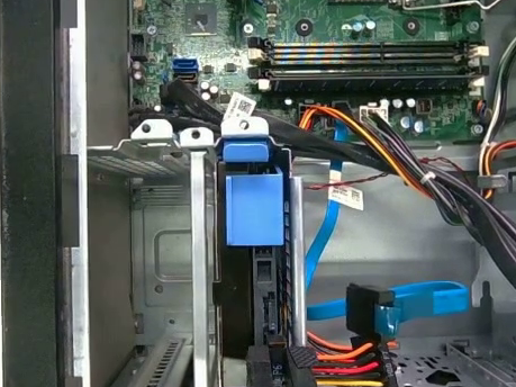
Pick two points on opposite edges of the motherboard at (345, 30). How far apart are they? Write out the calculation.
True span ≈ 24.5 cm
Endpoints: (130, 30), (481, 30)
Span in pixels = 481 - 130 = 351 px
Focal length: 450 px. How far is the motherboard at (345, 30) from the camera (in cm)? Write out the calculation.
Depth = focal length × true span / span in pixels = 450 × 24.5 / 351 = 31.4 cm
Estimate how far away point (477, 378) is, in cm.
26.5
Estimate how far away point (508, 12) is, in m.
0.319
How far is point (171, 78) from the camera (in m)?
0.308
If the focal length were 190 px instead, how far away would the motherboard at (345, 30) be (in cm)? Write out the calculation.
Depth = focal length × true span / span in pixels = 190 × 24.5 / 351 = 13.3 cm
